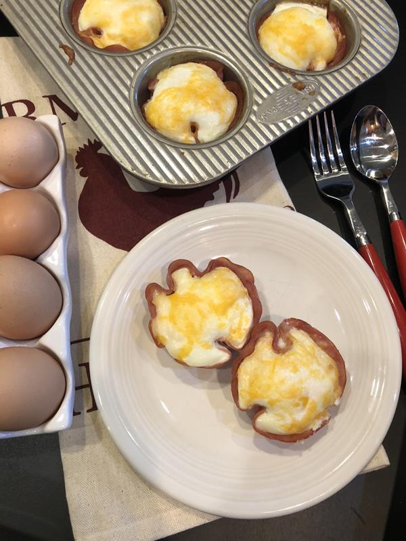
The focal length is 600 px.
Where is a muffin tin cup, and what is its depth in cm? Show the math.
Location: (177, 59)
Edges: (131, 86), (250, 90)
Apparent size = √((250 - 131)² + (90 - 86)²) = 119 px
Real size ≈ 7.6 cm
Depth = focal length × real size / apparent size = 600 × 7.6 / 119 = 38.3 cm
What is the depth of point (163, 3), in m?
0.404
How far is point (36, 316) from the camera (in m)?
0.313
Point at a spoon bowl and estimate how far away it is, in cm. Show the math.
Location: (373, 144)
Edges: (367, 105), (379, 182)
Apparent size = √((379 - 367)² + (182 - 105)²) = 78 px
Real size ≈ 5.4 cm
Depth = focal length × real size / apparent size = 600 × 5.4 / 78 = 41.5 cm
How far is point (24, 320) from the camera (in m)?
0.310
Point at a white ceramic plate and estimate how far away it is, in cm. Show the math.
Location: (201, 400)
Edges: (171, 495), (323, 227)
Apparent size = √((323 - 171)² + (495 - 227)²) = 308 px
Real size ≈ 17.6 cm
Depth = focal length × real size / apparent size = 600 × 17.6 / 308 = 34.3 cm
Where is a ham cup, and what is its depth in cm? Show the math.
Location: (288, 380)
Edges: (287, 442), (288, 319)
Apparent size = √((288 - 287)² + (442 - 319)²) = 123 px
Real size ≈ 6.7 cm
Depth = focal length × real size / apparent size = 600 × 6.7 / 123 = 32.7 cm
